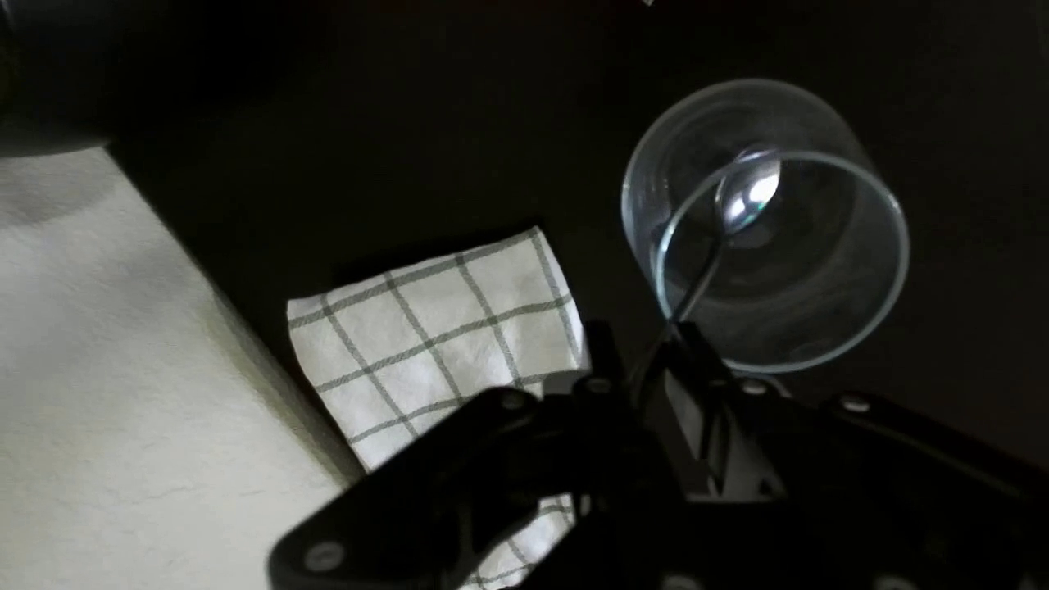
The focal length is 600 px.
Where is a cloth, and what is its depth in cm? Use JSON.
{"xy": [460, 324], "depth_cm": 30.4}
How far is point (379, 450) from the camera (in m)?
0.339
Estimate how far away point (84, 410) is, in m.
0.252
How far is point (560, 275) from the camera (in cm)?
29.3
